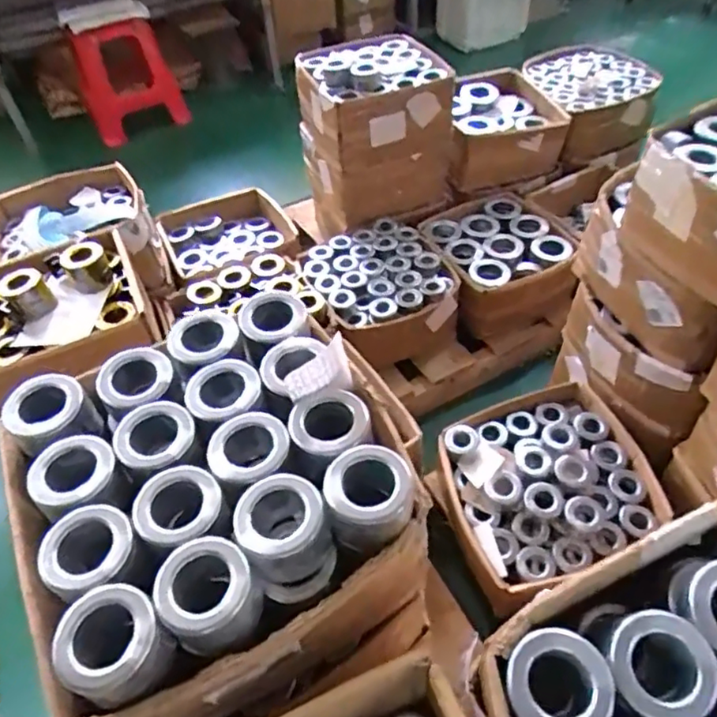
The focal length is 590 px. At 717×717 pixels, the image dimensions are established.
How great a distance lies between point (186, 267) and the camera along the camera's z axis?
154.6cm

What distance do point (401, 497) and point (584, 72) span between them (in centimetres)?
213.2

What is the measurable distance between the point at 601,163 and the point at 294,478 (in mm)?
1786

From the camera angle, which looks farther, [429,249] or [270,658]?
[429,249]

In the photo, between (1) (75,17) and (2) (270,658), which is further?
(1) (75,17)

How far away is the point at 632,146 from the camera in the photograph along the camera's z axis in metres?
2.016

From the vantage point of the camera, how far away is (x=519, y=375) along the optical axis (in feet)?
5.316

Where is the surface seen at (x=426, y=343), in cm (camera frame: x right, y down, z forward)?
(16.9, -3.8, 147.2)

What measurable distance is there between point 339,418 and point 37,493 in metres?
0.259

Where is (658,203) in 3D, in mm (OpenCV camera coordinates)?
(459, -237, 900)

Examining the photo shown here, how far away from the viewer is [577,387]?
1.177 m

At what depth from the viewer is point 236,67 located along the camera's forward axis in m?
2.646

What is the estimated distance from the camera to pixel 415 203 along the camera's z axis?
1.651 meters

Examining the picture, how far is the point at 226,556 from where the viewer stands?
442mm

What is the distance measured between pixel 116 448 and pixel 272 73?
2.491 meters

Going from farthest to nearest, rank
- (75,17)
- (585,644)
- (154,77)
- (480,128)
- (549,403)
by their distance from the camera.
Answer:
1. (154,77)
2. (75,17)
3. (480,128)
4. (549,403)
5. (585,644)

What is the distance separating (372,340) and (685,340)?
0.650 metres

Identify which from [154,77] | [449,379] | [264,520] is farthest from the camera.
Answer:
[154,77]

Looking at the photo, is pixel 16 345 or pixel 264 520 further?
pixel 16 345

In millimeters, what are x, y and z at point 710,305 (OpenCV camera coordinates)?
(528, -79, 883)

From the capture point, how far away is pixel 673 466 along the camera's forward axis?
111.5 centimetres

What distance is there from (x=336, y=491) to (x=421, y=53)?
1360mm

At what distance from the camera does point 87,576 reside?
440 mm
